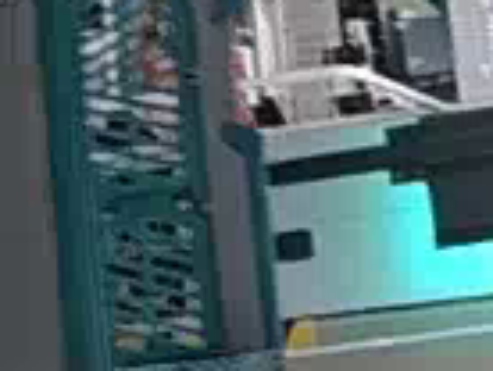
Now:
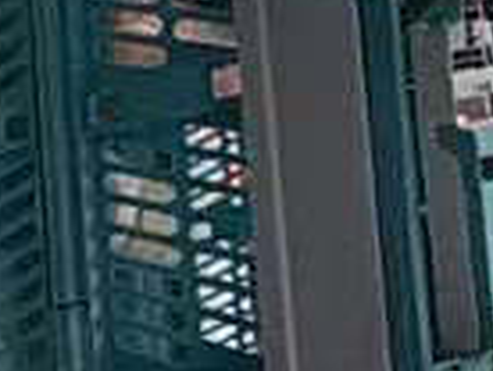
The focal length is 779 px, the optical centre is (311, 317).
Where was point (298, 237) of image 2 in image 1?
out of view
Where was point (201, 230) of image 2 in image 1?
out of view
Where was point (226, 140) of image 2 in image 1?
out of view
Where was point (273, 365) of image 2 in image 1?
out of view
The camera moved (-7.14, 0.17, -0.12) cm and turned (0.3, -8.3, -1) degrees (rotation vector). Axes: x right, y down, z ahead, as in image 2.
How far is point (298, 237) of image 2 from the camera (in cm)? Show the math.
Same point in image 1: out of view, so can't triangulate
Depth ≈ 28.0 cm
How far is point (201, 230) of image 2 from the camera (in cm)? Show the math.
Same point in image 1: out of view, so can't triangulate
Depth ≈ 31.0 cm
